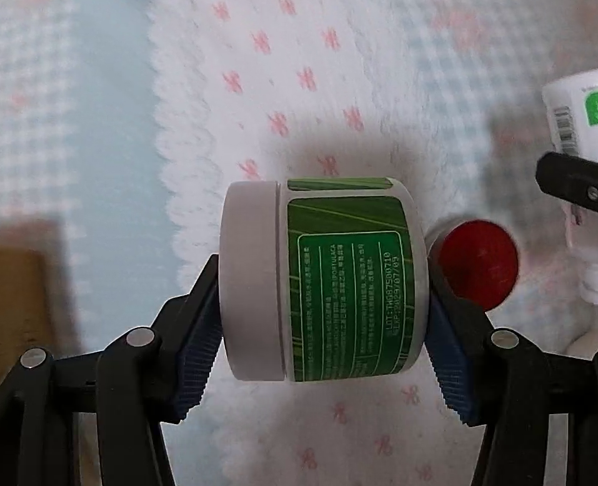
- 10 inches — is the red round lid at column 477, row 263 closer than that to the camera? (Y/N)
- Y
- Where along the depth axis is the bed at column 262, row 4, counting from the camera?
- 8.9 inches
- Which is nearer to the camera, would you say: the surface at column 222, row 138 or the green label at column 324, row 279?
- the green label at column 324, row 279
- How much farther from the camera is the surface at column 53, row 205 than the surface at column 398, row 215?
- 4.6 inches
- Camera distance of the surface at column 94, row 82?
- 8.5 inches
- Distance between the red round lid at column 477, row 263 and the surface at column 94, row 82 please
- 10.2 inches
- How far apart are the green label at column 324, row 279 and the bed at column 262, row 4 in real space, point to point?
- 8.8 inches
